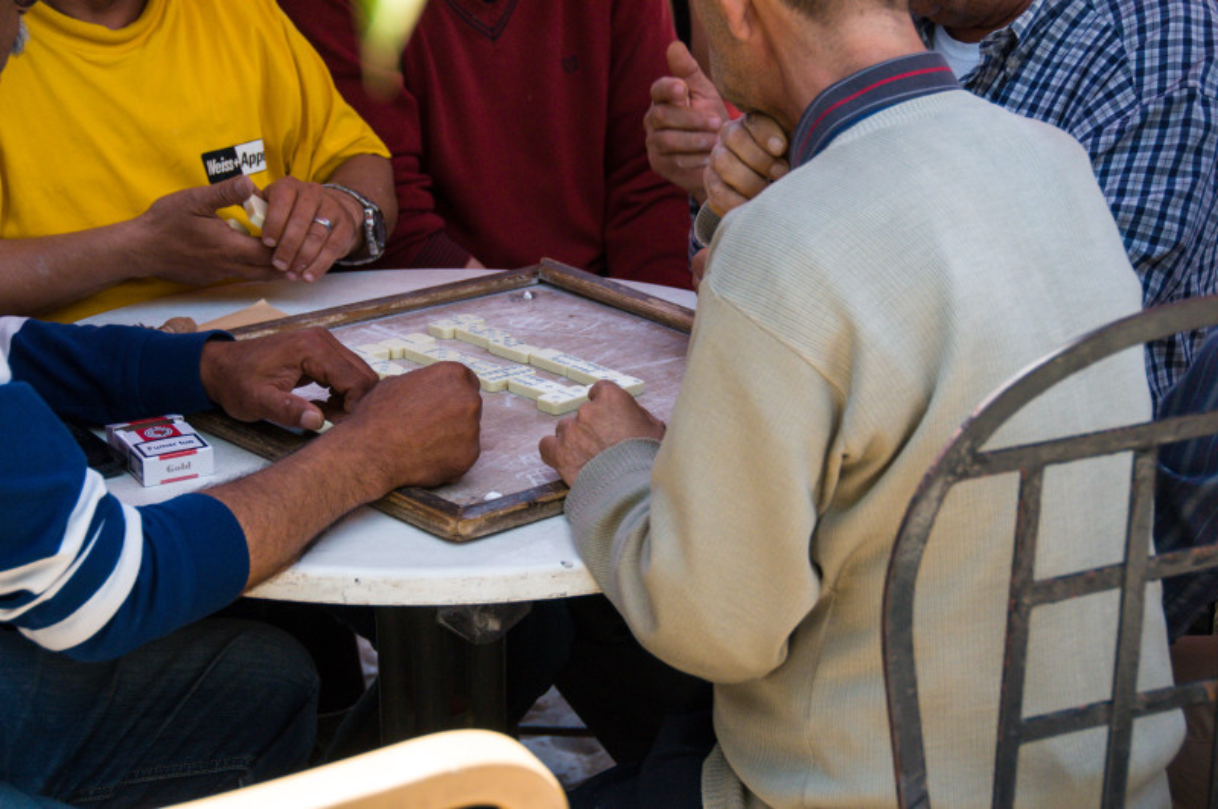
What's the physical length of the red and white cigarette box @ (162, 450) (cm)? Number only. 8
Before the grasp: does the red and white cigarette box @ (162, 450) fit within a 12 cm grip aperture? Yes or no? yes
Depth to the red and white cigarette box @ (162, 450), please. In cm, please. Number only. 126
